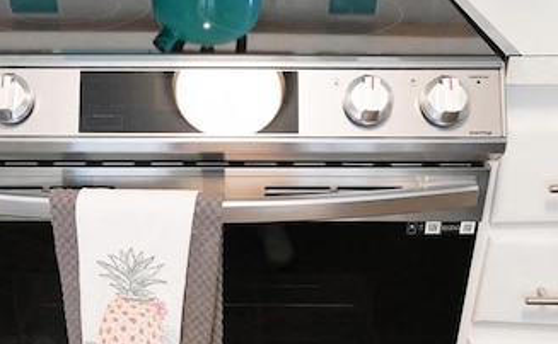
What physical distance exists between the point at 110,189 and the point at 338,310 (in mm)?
340

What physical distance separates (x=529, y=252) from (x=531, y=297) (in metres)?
0.07

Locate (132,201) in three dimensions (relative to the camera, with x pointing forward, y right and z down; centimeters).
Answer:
(85, -16, 3)

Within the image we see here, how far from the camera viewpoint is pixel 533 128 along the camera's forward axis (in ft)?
3.22

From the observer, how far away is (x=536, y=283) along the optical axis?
1.06 metres

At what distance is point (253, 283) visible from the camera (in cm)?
97

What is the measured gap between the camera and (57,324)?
0.99 meters

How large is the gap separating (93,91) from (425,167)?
0.40 metres

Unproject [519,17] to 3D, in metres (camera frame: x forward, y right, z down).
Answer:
(1.07, 0.32, -0.20)

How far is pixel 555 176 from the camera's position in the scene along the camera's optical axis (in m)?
1.00

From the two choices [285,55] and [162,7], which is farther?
[162,7]

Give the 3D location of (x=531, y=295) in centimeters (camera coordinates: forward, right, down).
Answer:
(107, 34, 17)

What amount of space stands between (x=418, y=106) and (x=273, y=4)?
12.0 inches

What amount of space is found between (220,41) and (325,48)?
0.12m

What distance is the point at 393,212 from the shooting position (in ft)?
2.99

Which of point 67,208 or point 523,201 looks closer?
point 67,208

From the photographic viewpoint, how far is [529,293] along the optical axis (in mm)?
1070

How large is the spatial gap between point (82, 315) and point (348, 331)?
0.35 metres

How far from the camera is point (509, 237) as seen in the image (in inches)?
40.7

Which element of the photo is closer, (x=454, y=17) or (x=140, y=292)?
(x=140, y=292)

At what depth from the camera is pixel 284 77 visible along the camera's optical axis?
2.90 ft
